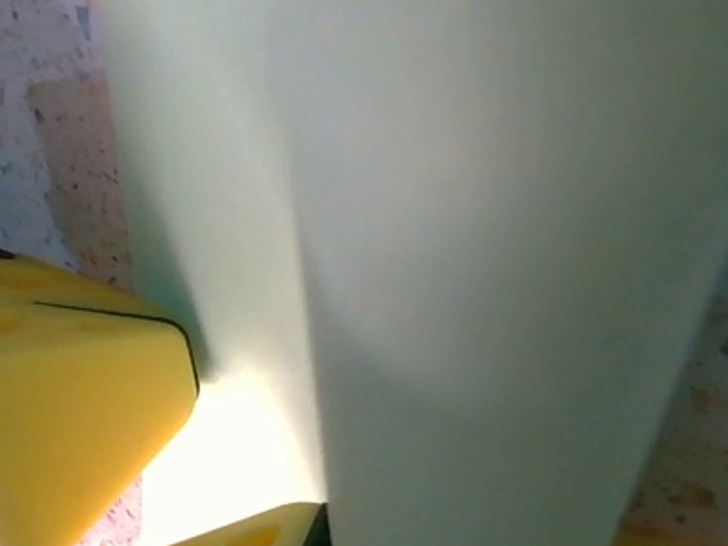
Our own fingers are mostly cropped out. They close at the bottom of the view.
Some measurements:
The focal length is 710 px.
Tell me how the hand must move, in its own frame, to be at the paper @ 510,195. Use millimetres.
right: 9; up: 48; back: 1

